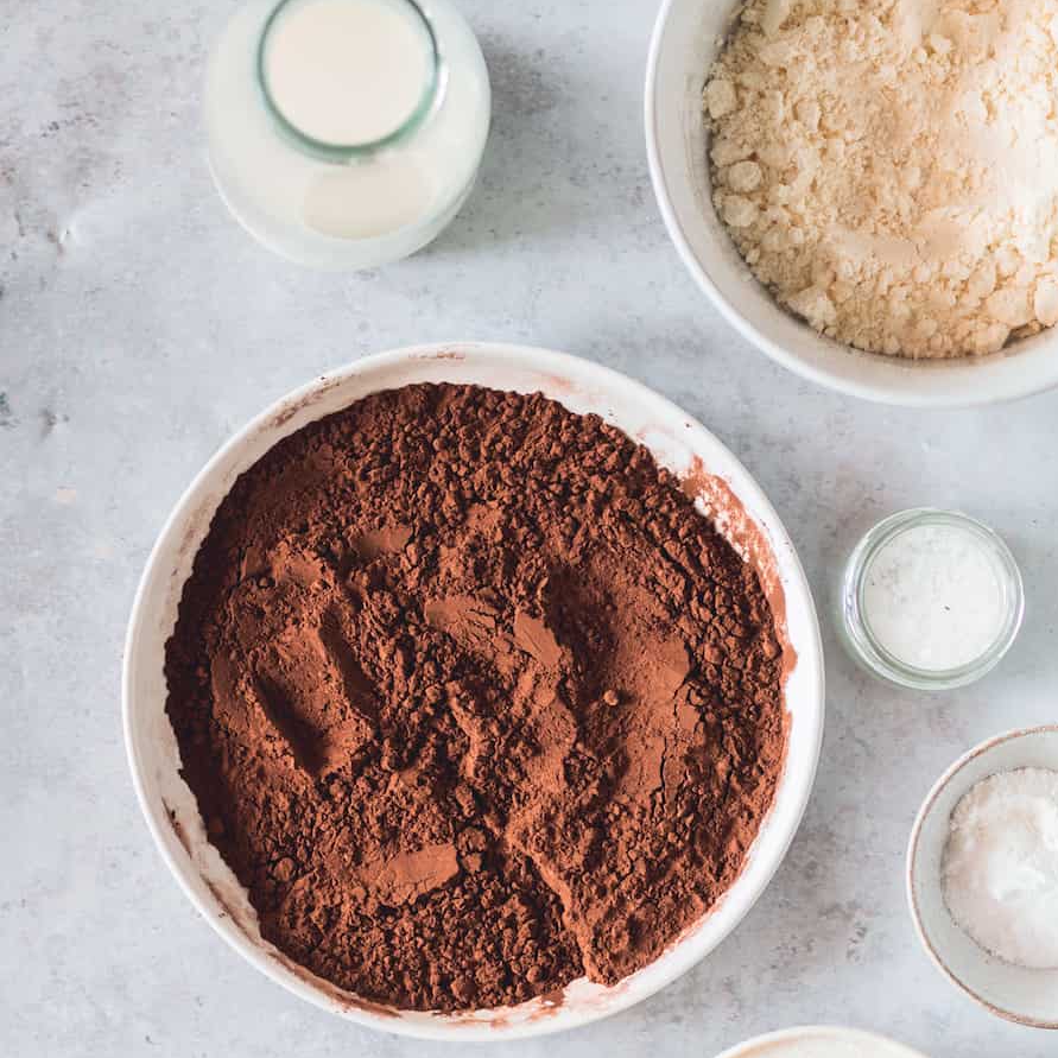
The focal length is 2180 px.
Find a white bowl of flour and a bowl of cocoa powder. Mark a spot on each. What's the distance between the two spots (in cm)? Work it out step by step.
White bowl of flour: pixel (855, 297), depth ≈ 48.8 cm
Bowl of cocoa powder: pixel (470, 691), depth ≈ 48.7 cm
Gap across the image ≈ 12.3 cm
Depth gap = 48.8 − 48.7 = 0.1 cm
Distance = √(gap across the image² + depth gap²) = √(12.3² + 0.1²) = 12.3 cm
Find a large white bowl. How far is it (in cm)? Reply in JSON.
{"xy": [502, 377], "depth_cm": 49.4}
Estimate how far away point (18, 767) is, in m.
0.518
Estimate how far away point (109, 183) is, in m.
0.514
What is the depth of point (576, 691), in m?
0.488
